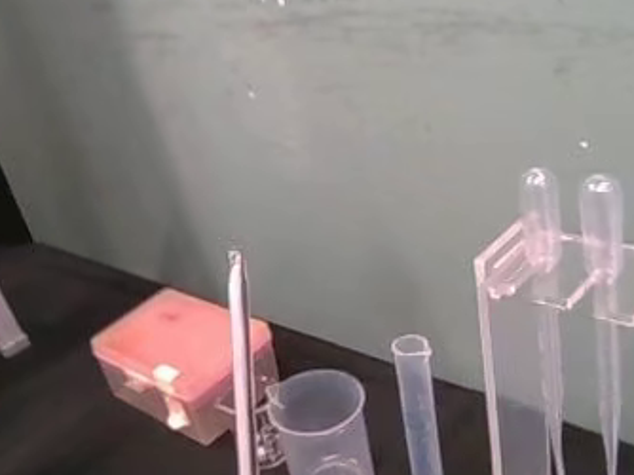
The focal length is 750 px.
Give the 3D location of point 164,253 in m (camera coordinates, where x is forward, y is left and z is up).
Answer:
(1.267, 0.264, -0.028)

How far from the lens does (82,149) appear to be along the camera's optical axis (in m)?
1.267

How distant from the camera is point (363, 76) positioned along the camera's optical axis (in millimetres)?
800

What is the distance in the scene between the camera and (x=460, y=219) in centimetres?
81.4

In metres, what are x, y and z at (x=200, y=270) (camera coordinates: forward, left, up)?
(1.220, 0.194, -0.055)

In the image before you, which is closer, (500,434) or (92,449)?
(500,434)

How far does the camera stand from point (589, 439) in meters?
0.460

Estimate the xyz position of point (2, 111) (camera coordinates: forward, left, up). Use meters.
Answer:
(1.392, 0.607, 0.245)

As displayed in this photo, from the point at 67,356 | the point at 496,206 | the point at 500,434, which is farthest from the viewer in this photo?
the point at 496,206

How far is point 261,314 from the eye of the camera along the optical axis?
3.833ft

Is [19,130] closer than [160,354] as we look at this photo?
No

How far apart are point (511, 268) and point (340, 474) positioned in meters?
0.186

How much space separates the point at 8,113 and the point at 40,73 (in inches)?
8.06

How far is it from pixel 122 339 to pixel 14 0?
837 mm

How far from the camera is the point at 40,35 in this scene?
45.82 inches

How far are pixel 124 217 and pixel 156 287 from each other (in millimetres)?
609

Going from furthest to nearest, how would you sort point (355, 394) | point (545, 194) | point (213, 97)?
point (213, 97) → point (355, 394) → point (545, 194)

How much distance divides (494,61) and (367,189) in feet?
0.763

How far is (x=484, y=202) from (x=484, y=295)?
488 millimetres

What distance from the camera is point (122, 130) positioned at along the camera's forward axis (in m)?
1.155

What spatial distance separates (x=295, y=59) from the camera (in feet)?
2.783

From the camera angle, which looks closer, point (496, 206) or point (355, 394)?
point (355, 394)

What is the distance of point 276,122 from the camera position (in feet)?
3.023
